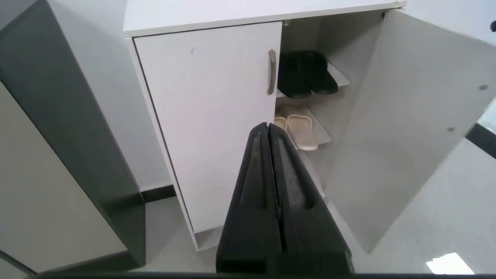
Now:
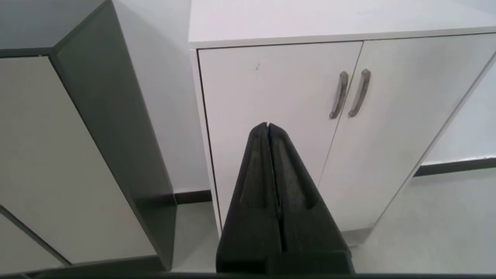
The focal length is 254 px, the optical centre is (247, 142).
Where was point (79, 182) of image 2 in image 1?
[33, 182]
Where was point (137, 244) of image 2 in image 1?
[107, 243]
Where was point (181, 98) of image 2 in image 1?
[133, 94]
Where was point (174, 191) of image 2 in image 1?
[140, 189]
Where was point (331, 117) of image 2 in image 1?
[268, 93]
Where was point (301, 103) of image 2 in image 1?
[238, 82]
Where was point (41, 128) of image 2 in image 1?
out of view
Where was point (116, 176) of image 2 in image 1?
[72, 171]
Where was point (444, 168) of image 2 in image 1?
hidden
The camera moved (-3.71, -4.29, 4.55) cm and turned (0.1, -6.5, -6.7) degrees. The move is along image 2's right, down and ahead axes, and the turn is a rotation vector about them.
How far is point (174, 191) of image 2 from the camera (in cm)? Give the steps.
Match in image 1: (140, 189)
Lens distortion: small
Without the rotation = (140, 189) rotated by (-0.1, 6.5, 6.7) degrees = (168, 177)
Shift in y = 177 - 191 = -14 px
Pixels from centre = 177 - 142 = 35 px
Depth = (focal length · move down - pixels from centre · move ahead) / shift = (254 · (-4.29) - 35 · 4.55) / (-14) = (-1089.66 - 159.25) / (-14) = -1248.91 / (-14) = 89.2 cm
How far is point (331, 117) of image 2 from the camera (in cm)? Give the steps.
Match in image 1: (268, 93)
Lens distortion: small
Without the rotation = (268, 93) rotated by (-0.1, 6.5, 6.7) degrees = (303, 97)
Shift in x = 303 - 331 = -28 px
Pixels from centre = 303 - 247 = 56 px
Depth = (focal length · move right - pixels from centre · move ahead) / shift = (254 · (-3.71) - 56 · 4.55) / (-28) = (-942.34 - 254.8) / (-28) = -1197.14 / (-28) = 42.8 cm
